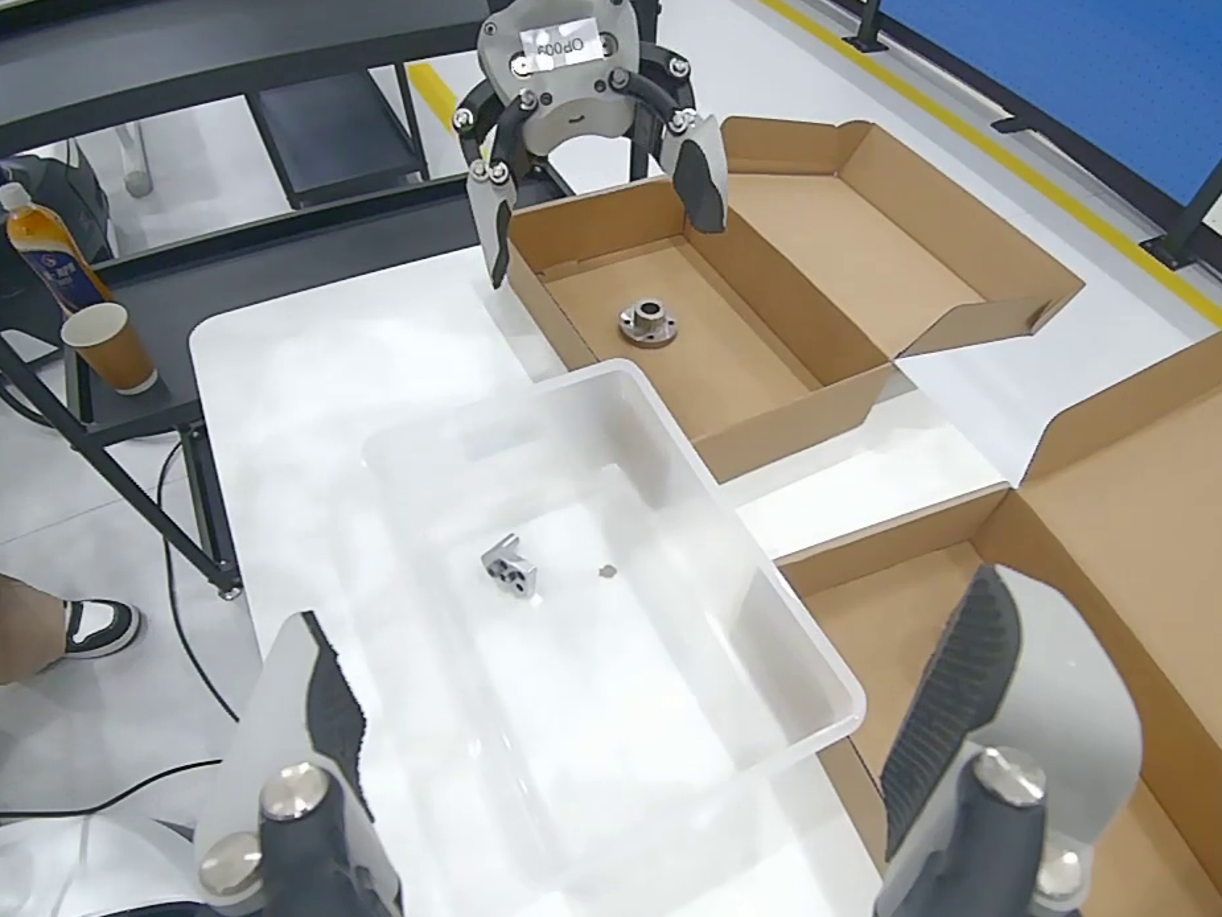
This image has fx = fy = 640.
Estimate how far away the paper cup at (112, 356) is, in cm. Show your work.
Actual size: about 11.6 cm
Edges: (83, 308), (135, 395)
Apparent size = sqrt((135 - 83)^2 + (395 - 308)^2) = 101 px
Depth = focal length * actual size / apparent size = 640 * 11.6 / 101 = 73.5 cm
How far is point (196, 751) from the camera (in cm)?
93.1
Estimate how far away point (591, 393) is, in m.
0.459
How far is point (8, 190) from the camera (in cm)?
73.0
